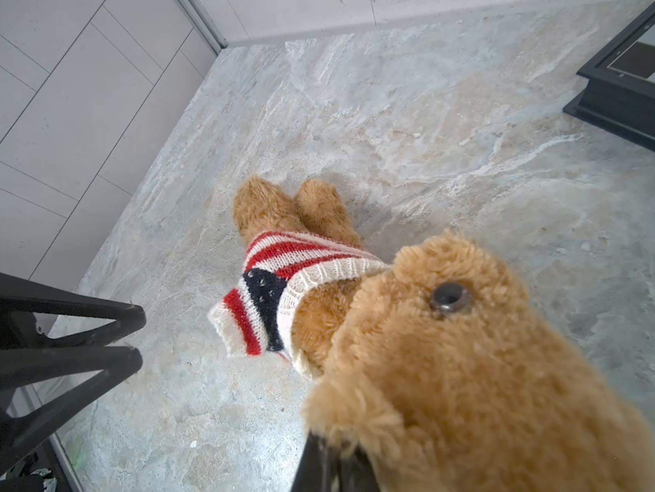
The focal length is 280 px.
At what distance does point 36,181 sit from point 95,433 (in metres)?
0.424

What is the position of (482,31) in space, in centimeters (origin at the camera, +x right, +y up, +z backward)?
(18.8, 24.1, -35.2)

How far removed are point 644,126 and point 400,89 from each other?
236mm

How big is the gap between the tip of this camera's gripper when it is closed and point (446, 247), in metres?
0.085

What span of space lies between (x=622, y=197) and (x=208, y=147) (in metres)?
0.548

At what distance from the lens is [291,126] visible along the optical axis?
434 mm

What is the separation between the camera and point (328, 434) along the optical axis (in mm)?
74

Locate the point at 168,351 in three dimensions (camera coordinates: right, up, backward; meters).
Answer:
(-0.211, -0.132, -0.359)

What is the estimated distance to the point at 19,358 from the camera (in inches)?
4.64

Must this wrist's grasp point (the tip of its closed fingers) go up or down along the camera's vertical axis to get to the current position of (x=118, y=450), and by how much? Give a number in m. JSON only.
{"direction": "down", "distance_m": 0.183}

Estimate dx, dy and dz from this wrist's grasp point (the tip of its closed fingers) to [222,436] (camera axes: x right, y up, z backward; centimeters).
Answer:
(-11.1, -13.3, -19.1)

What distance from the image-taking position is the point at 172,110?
64.6 centimetres

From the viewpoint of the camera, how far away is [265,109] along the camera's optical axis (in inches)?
18.94

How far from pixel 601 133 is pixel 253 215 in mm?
318

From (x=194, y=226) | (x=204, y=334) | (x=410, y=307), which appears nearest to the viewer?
(x=410, y=307)

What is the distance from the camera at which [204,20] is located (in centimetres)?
63.5

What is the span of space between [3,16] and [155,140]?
0.241m

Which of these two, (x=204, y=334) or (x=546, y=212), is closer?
(x=546, y=212)

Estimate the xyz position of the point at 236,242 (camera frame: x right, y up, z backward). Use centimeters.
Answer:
(-12.8, 0.3, -38.7)

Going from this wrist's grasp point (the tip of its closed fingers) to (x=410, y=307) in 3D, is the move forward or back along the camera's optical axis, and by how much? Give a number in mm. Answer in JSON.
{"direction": "forward", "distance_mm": 21}

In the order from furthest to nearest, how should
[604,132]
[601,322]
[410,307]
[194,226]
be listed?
[194,226], [604,132], [601,322], [410,307]

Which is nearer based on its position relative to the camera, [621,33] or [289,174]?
[621,33]

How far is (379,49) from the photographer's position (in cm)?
41.8

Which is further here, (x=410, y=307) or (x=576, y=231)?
(x=576, y=231)

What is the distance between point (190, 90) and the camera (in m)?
0.665

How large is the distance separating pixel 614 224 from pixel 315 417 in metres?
0.277

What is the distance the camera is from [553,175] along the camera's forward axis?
25.2cm
